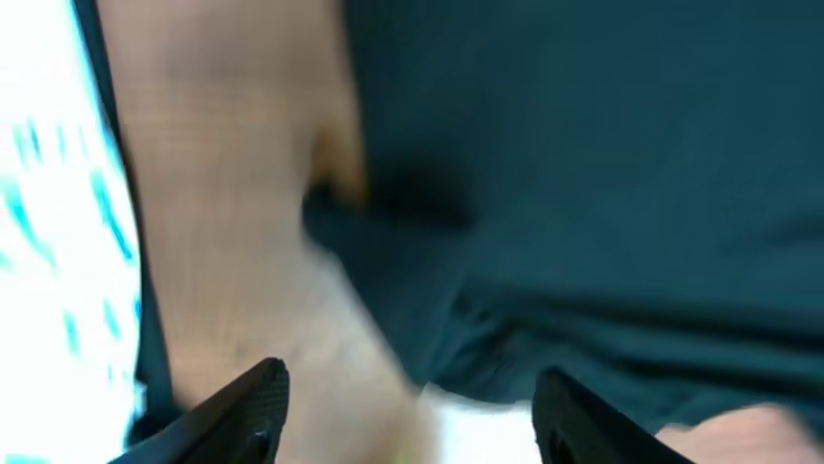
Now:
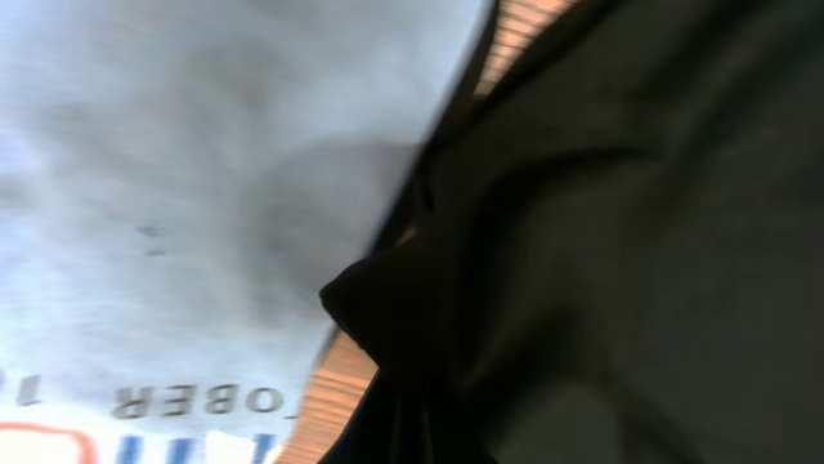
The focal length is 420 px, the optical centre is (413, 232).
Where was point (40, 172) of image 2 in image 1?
out of view
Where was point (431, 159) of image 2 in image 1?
out of view
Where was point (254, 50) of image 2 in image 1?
out of view
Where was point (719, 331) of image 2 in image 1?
out of view
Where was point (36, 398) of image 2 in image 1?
out of view
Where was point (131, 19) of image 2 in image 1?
out of view
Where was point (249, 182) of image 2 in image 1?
out of view
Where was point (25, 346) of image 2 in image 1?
out of view
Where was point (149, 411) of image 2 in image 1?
out of view
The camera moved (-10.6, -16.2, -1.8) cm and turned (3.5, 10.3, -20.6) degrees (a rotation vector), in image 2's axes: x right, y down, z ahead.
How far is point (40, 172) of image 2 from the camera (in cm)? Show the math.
Same point in image 1: out of view, so can't triangulate
Depth ≈ 13.7 cm
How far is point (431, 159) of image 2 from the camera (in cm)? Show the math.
Same point in image 1: out of view, so can't triangulate
Depth ≈ 16.0 cm
